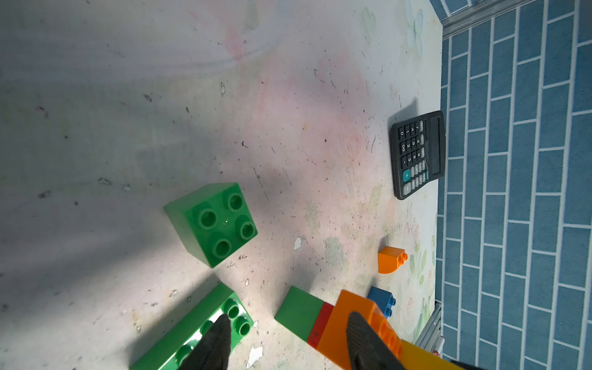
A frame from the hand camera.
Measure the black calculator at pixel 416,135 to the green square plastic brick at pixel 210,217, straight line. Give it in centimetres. 37.4
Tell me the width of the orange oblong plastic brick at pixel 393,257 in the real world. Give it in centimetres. 4.1
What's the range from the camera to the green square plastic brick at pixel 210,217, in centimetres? 10.2
